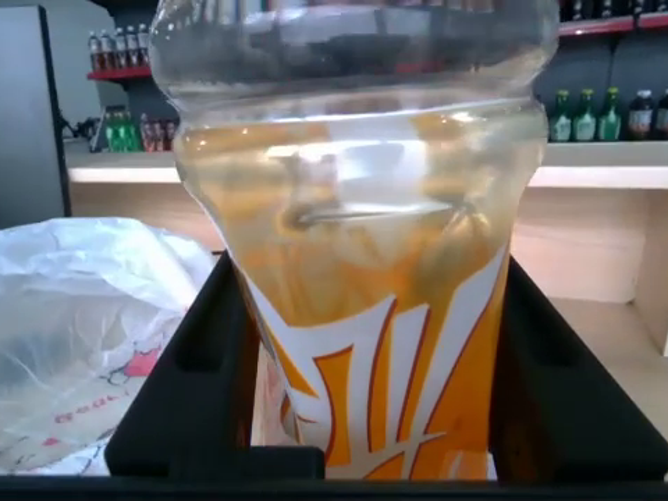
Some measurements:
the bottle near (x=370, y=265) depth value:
0.075 m
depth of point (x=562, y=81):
1.689 m
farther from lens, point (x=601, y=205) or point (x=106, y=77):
Point (x=106, y=77)
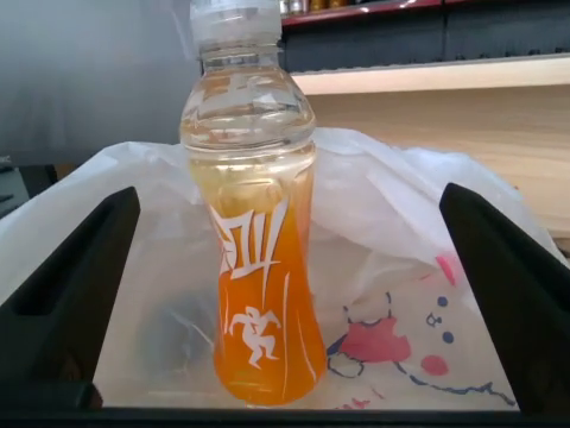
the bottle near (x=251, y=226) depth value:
0.180 m
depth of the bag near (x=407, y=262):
0.281 m
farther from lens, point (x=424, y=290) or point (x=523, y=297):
Point (x=424, y=290)
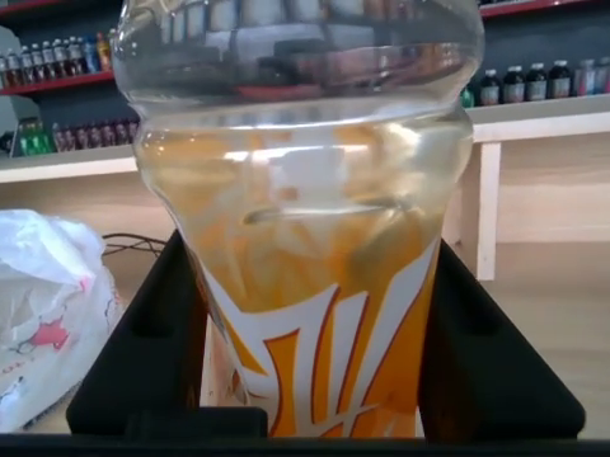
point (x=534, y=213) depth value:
0.556 m
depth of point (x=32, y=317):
0.490 m
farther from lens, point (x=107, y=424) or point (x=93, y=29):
Point (x=93, y=29)
